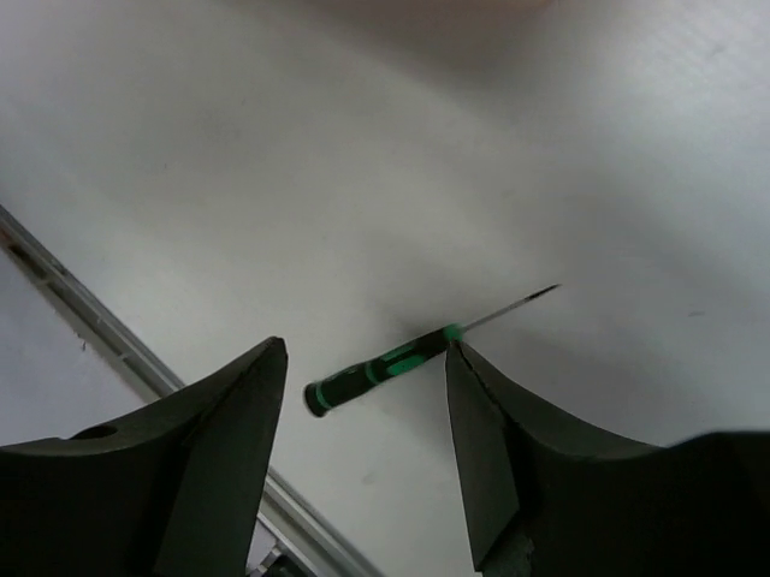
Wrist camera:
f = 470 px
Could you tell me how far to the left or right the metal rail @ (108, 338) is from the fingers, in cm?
left 20.8 centimeters

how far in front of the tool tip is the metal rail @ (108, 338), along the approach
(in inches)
4.7 inches

